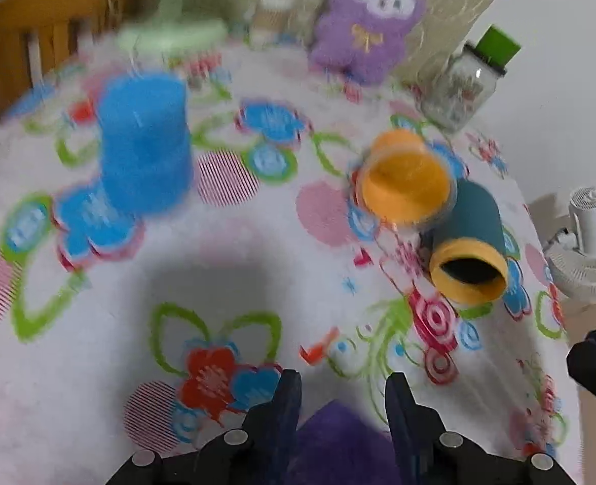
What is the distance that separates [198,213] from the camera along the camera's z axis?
0.684ft

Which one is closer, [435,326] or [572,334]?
[435,326]

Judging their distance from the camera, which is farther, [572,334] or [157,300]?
[572,334]

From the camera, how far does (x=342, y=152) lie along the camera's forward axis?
0.962ft

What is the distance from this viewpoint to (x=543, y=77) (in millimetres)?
407

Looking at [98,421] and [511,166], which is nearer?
[98,421]

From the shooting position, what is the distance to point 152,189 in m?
0.174

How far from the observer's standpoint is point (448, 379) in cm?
18.7

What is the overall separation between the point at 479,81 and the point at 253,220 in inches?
14.71

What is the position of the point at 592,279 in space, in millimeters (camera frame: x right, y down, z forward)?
(652, 48, 463)

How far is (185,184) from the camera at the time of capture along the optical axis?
0.651ft

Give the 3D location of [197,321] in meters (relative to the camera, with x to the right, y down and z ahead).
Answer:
(-0.058, 0.043, 0.167)

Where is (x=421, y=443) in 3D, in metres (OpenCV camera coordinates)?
(0.033, 0.054, 0.067)

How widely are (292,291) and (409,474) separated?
13.9cm

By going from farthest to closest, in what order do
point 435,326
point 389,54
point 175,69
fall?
point 389,54 → point 175,69 → point 435,326

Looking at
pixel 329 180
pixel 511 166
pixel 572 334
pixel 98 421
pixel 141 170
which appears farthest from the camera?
pixel 572 334

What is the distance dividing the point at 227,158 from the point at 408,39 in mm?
417

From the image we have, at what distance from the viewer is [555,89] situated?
0.412m

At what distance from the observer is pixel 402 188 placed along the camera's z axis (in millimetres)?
274

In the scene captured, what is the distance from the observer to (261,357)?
6.50 inches

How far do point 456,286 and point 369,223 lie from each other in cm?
9.1

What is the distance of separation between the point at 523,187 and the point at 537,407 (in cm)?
64.1

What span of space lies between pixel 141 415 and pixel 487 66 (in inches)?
20.10
